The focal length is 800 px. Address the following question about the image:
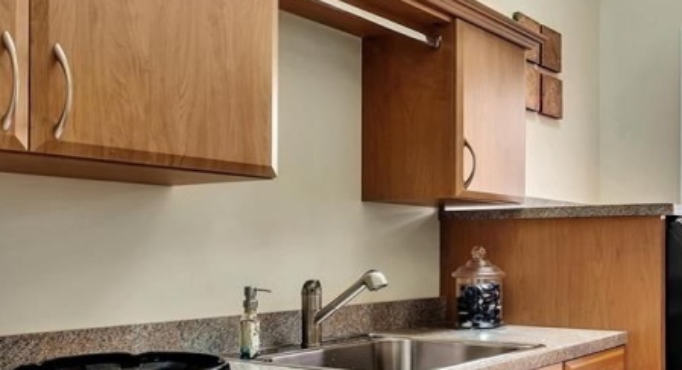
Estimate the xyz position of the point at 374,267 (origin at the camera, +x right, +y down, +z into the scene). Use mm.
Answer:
(113, 277, 2657)

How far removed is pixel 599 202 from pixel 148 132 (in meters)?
3.15

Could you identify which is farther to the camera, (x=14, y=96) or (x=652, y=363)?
(x=652, y=363)

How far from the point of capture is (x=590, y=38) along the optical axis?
4121 mm

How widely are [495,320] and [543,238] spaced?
0.33m

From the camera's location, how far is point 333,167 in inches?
99.6

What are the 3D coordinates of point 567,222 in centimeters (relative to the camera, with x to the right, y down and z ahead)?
(77, 13, 267)

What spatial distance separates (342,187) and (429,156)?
29cm

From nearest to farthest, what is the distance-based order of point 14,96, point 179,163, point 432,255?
point 14,96
point 179,163
point 432,255

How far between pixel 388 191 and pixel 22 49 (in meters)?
1.43

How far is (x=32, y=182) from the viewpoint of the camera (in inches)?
68.4

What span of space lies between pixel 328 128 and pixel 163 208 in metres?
0.70

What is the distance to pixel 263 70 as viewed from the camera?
1760 millimetres

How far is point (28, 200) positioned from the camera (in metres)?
1.73

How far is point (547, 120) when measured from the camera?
3.69 m

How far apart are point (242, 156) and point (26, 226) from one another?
47 centimetres

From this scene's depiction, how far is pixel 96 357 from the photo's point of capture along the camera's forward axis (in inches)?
63.3

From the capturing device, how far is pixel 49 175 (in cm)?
174

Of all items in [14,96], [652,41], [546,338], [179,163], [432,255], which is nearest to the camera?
[14,96]

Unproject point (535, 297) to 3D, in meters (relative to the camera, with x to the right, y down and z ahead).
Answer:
(0.68, 0.39, 2.74)

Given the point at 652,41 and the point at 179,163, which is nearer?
the point at 179,163

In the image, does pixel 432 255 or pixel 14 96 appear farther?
pixel 432 255

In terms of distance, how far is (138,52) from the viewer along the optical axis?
1529 mm
